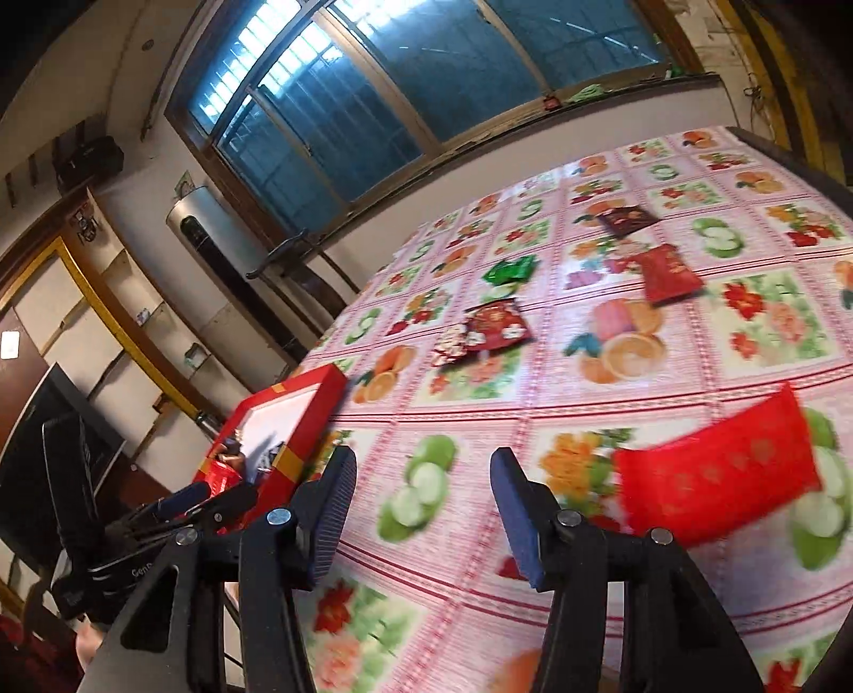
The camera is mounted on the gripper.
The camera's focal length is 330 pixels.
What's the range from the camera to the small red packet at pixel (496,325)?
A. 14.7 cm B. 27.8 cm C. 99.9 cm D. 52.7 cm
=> B
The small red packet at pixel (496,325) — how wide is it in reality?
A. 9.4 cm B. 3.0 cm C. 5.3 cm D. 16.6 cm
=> C
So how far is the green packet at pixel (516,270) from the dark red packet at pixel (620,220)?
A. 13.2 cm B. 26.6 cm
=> A
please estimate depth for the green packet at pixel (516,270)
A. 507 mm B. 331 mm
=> B
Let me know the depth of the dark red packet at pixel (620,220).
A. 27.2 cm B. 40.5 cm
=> A
